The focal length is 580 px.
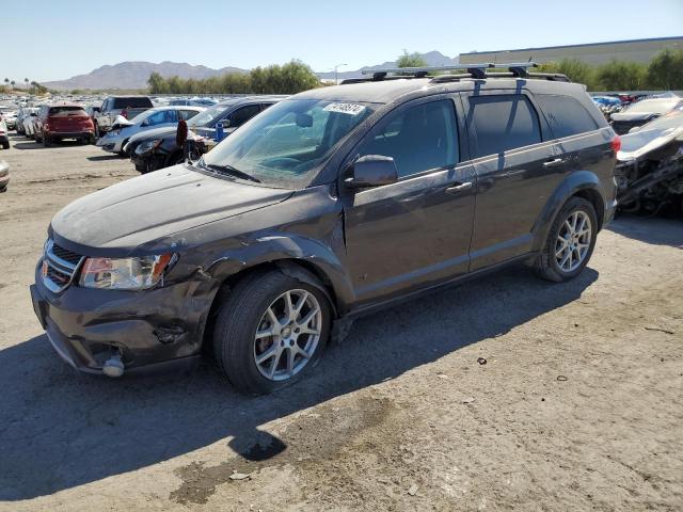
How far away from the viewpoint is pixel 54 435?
10.5 feet

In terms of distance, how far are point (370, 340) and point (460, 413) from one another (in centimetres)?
112

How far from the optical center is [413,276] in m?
4.16

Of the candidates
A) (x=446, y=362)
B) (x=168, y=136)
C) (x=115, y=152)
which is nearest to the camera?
(x=446, y=362)

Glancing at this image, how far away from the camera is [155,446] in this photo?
3107 mm

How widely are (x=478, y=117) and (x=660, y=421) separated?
8.08ft

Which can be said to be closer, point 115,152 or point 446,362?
point 446,362

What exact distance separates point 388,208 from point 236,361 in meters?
1.42

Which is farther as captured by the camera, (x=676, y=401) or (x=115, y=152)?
(x=115, y=152)

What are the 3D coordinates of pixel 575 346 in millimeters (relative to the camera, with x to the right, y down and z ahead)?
(1694, 652, 4211)

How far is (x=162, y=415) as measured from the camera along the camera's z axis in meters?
3.39

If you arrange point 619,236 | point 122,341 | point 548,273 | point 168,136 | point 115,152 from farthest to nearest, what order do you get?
1. point 115,152
2. point 168,136
3. point 619,236
4. point 548,273
5. point 122,341

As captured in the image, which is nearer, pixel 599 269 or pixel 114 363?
pixel 114 363

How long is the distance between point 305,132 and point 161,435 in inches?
89.8

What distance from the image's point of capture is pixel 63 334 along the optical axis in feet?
10.8

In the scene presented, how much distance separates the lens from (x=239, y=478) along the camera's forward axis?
2.84 meters

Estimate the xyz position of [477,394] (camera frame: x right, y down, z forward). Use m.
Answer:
(0.83, 0.85, 3.56)

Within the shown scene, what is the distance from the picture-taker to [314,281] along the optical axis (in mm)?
3648

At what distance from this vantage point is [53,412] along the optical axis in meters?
3.41

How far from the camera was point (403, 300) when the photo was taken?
4.20m

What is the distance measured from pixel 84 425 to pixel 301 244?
5.26 ft

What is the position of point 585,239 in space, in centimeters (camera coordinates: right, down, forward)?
(231, -16, 552)

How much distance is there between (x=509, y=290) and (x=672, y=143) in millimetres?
4136
